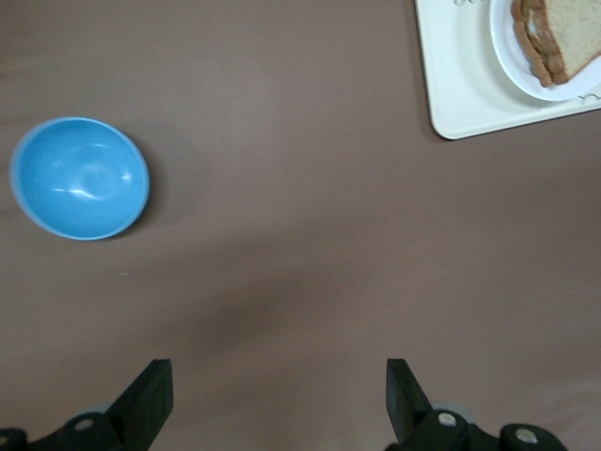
### Is the blue bowl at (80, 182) to your left, gripper-wise?
yes

### In the camera on the hand, the blue bowl is how much up or down from the gripper center line?
up 9.5cm

### How far should I advance the hand so its fingertips are level with the blue bowl?
27.8cm

